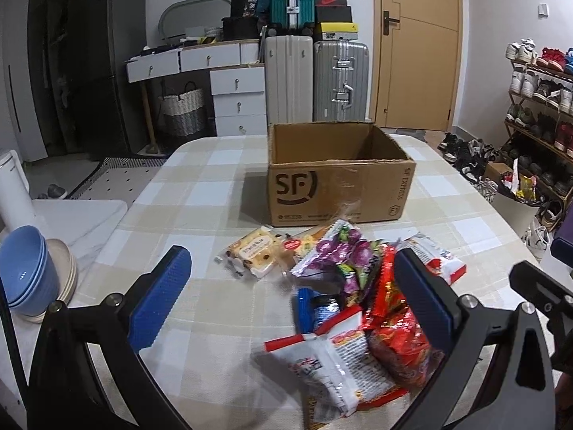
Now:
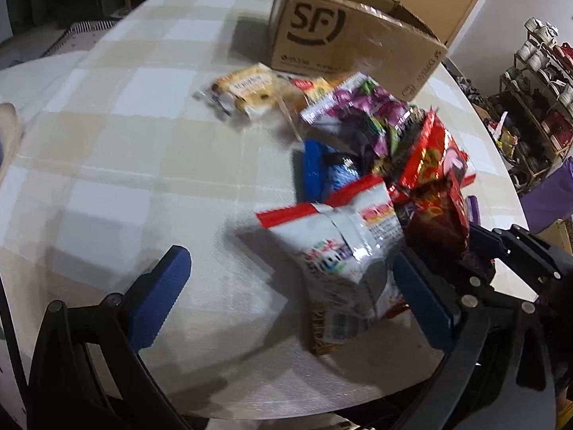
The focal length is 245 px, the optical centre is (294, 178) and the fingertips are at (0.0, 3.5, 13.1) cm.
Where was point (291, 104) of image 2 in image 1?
[288, 260]
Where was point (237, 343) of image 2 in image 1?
[254, 427]
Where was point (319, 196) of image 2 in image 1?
[311, 328]
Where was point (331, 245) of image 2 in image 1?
[307, 361]
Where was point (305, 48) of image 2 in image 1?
[294, 206]
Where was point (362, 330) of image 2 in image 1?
[338, 415]
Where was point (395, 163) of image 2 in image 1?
[366, 294]
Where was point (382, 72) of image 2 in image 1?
[364, 205]
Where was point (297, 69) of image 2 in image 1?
[293, 223]
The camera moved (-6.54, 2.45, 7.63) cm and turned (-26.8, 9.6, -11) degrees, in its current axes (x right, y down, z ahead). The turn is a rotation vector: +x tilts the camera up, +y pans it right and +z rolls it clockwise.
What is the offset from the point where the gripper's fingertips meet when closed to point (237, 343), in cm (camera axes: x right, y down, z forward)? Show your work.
Match in image 1: (254, 427)
Lens distortion: too large to triangulate
Estimated depth ≈ 13.0 cm
Right of the camera ≈ -3.7 cm
Down from the camera ≈ 10.8 cm
Offset = (right, down, depth) - fingertips = (-3.7, 10.8, 13.0) - (0.0, 3.5, 13.1) = (-3.7, 7.3, -0.1) cm
Is that point where the fingertips would close? no
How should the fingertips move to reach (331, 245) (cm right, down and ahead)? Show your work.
Match in image 1: (307, 361)
Lens distortion: large, but it has little effect on this depth
Without the rotation = (307, 361) rotated by (26.8, -9.6, 11) degrees = (248, 218)
Shift in x = 248 - 331 = -83 px
Pixels from centre = 248 - 294 = -46 px
Depth = (focal length * move right - pixels from centre * move ahead) / shift = (245 * (-6.54) - (-46) * 7.63) / (-83) = (-1602.3 - (-350.98)) / (-83) = -1251.32 / (-83) = 15.1 cm
Right of the camera ≈ 2.4 cm
Down from the camera ≈ 4.3 cm
Offset = (right, down, depth) - fingertips = (2.4, 4.3, 15.1) - (0.0, 3.5, 13.1) = (2.4, 0.8, 2.0) cm
Is that point where the fingertips would close? no
